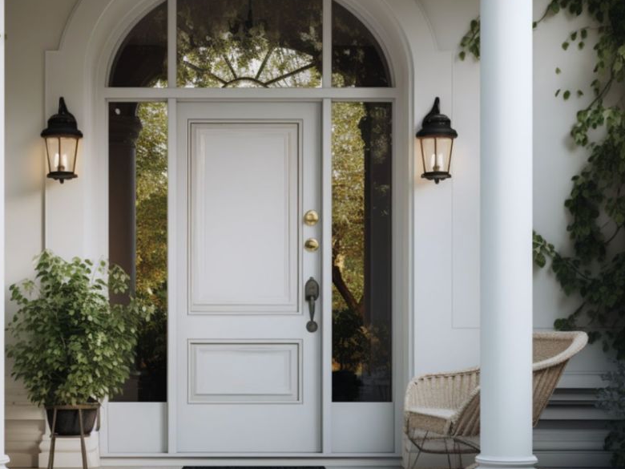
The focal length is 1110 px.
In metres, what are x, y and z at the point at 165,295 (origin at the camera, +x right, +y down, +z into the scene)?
(-0.91, 0.38, 6.84)

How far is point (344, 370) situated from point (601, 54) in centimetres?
242

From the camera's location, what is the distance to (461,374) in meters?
6.42

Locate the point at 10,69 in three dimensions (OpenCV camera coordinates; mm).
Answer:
(-1814, -993, 6640)

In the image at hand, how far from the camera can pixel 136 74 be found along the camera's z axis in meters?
6.91

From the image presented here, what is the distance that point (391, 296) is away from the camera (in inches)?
272

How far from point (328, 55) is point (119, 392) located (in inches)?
95.0

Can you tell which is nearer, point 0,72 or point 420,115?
point 0,72

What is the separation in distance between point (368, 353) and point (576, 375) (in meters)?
1.24

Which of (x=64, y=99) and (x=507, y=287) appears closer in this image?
(x=507, y=287)

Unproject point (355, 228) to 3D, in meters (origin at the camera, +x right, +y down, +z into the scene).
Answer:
(0.26, -0.04, 6.90)

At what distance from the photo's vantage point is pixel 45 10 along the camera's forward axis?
6.67 metres

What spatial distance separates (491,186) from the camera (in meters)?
5.48

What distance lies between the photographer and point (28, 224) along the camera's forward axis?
6.61m

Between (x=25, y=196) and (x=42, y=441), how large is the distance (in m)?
1.46

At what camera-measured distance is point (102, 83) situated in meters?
6.86

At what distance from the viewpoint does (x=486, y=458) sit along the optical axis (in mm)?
5426

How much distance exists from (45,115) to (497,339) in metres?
3.03

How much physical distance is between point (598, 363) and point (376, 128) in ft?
6.39

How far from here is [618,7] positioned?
660 cm
